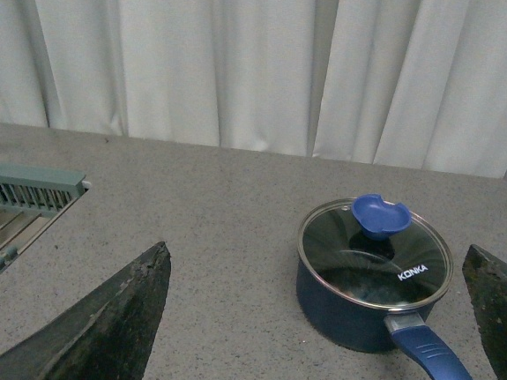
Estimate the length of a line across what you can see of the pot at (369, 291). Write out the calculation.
True span: about 14.7 cm
Opposite edges: (308, 319), (446, 289)
Span in pixels = sqrt((446 - 308)^2 + (319 - 289)^2) = 141 px
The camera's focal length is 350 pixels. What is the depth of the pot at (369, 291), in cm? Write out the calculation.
Distance from the camera = focal length * true span / span in pixels = 350 * 14.7 / 141 = 36.5 cm
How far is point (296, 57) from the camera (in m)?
0.614
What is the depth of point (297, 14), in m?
0.576
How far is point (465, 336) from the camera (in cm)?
40.1
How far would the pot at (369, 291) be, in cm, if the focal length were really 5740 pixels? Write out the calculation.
Distance from the camera = focal length * true span / span in pixels = 5740 * 14.7 / 141 = 598.4 cm
